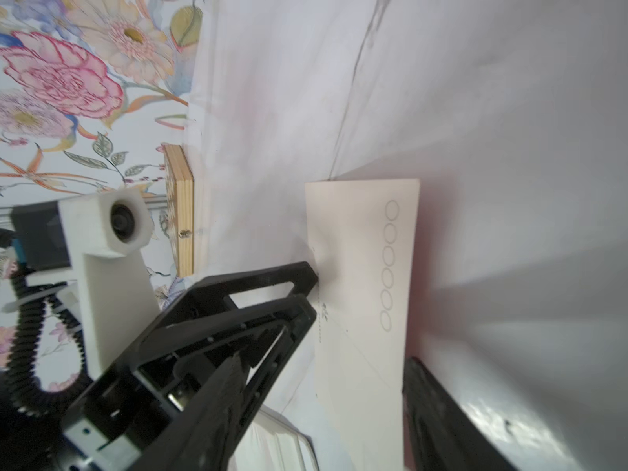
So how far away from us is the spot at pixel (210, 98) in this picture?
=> 31.3 centimeters
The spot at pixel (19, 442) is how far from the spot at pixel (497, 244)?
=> 21.9 centimeters
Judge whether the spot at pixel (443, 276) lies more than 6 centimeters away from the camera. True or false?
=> True
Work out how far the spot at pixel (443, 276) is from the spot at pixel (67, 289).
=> 16.8 centimeters
